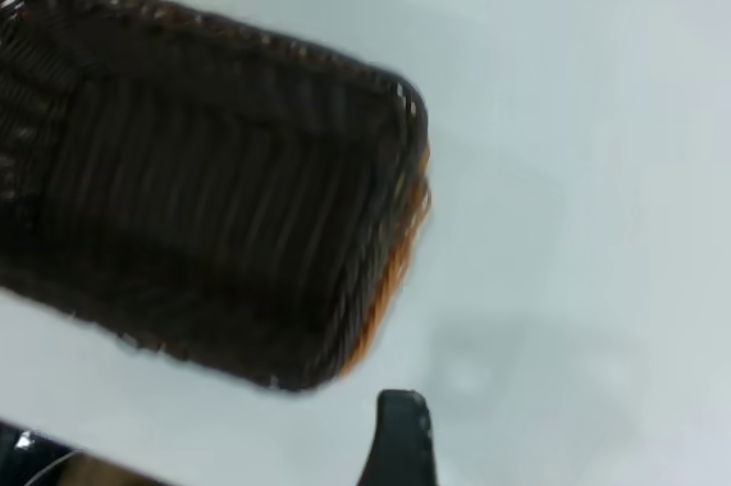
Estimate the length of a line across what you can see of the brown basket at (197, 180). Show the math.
True size ≈ 20.2 cm
Opposite edges: (119, 334), (218, 17)
Size in pixels = √((218 - 119)² + (334 - 17)²) = 332 px
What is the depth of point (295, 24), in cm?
59.1
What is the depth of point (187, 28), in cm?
48.1
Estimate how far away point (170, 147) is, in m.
0.586
